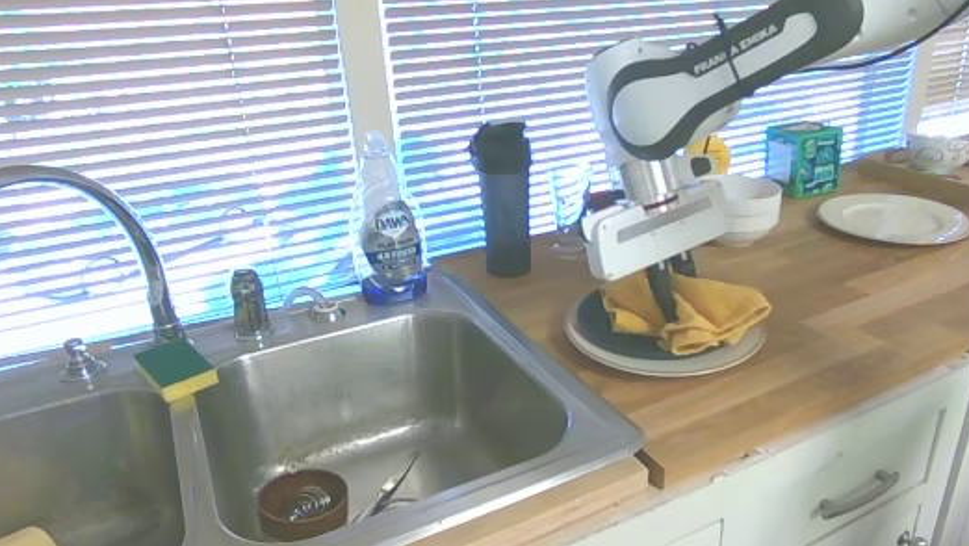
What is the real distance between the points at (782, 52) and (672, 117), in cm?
11.4
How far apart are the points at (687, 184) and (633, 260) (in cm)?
11.4
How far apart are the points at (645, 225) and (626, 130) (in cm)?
16.7
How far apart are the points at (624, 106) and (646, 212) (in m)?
0.18
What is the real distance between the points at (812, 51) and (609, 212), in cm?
29.3
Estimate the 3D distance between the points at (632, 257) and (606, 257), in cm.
3.5
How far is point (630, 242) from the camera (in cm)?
86.9
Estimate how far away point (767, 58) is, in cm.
65.8
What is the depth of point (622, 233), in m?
0.87
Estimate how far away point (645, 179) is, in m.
0.85
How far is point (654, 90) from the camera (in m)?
0.71
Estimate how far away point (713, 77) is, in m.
0.68
